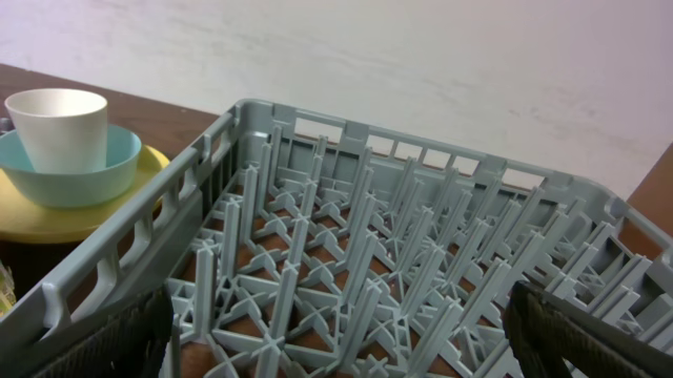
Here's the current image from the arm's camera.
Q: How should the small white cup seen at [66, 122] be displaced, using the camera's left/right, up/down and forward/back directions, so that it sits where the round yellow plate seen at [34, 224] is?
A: Left by 2.8 centimeters, down by 9.0 centimeters and back by 0.1 centimeters.
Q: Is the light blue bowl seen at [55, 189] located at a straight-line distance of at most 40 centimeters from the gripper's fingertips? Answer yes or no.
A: Yes.
